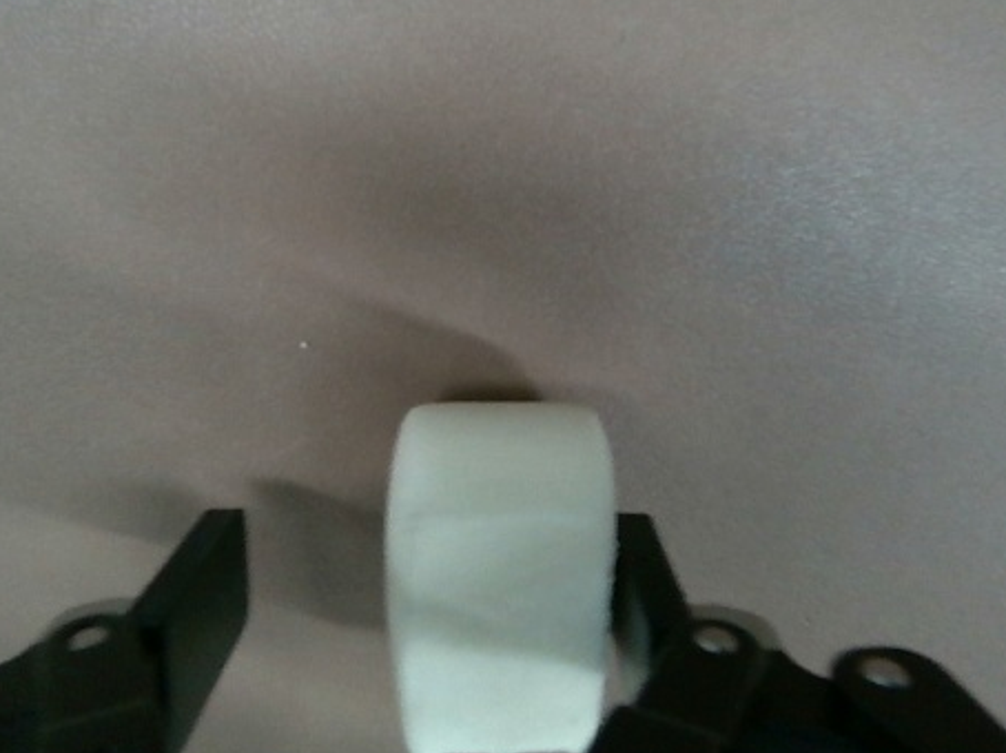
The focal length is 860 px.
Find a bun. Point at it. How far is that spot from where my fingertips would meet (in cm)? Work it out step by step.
Where the fingertips would meet: pixel (425, 582), depth ≈ 16.4 cm
Bun: pixel (499, 568), depth ≈ 13.2 cm
Ahead = object depth - fingertip depth = 13.2 - 16.4 = -3.2 cm
Right of the fingertips ≈ 1.4 cm
Down from the fingertips ≈ -1.4 cm
Distance = sqrt(ahead^2 + right^2 + down^2) = sqrt((-3.2)^2 + 1.4^2 + (-1.4)^2) = 3.8 cm
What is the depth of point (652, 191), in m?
0.158
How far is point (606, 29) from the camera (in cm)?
15.0
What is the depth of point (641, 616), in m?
0.126
